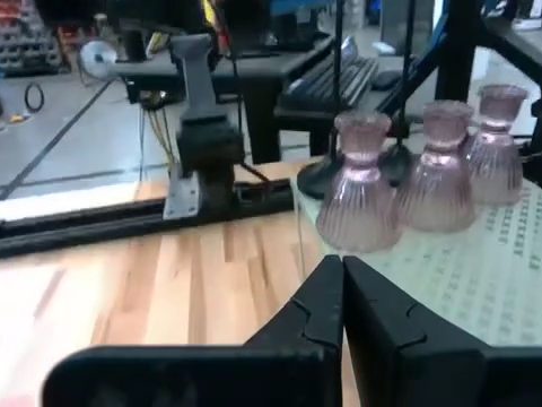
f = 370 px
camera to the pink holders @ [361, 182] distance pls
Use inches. About 10 inches from the camera.
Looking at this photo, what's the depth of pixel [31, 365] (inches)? Its depth is about 15 inches.
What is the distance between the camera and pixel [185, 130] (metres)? Somewhere near 0.50 metres.
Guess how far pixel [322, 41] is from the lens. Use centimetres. Roughly 106 centimetres.
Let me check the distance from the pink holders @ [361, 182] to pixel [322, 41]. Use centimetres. Somewhere around 93 centimetres.
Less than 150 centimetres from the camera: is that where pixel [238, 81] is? yes
